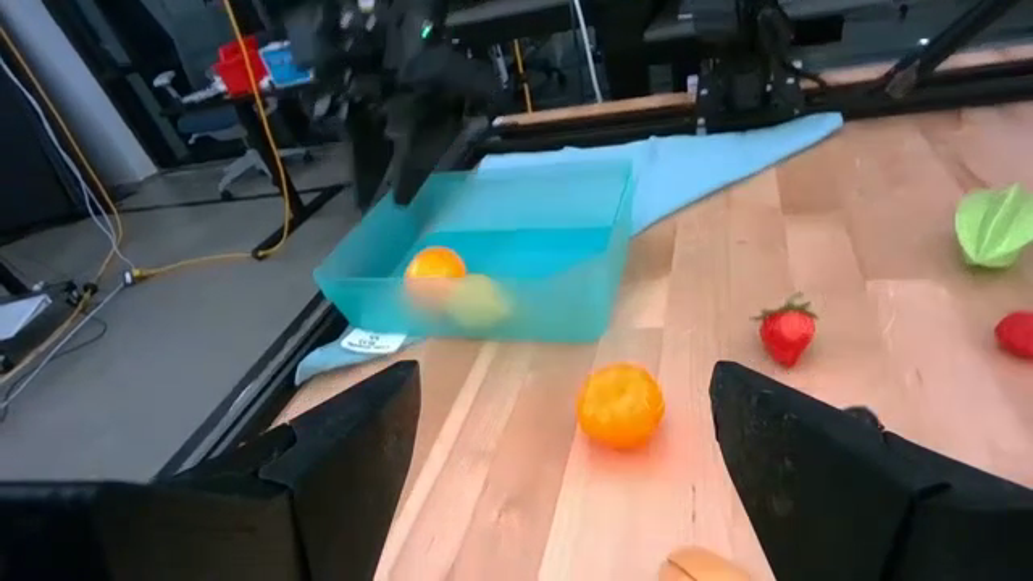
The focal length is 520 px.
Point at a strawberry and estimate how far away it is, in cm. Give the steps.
Location: (786, 323)
Endpoints: (764, 346), (815, 319)
Span in pixels = sqrt((815 - 764)**2 + (346 - 319)**2) = 58 px
True span ~ 3.5 cm
Distance = focal length * true span / span in pixels = 520 * 3.5 / 58 = 31.4 cm
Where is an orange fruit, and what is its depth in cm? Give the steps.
Location: (622, 396)
Endpoints: (583, 386), (658, 424)
Span in pixels = sqrt((658 - 583)**2 + (424 - 386)**2) = 84 px
True span ~ 4.7 cm
Distance = focal length * true span / span in pixels = 520 * 4.7 / 84 = 29.1 cm
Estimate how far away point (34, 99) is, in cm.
339.7
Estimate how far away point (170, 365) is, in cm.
208.5
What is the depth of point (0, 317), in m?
2.499
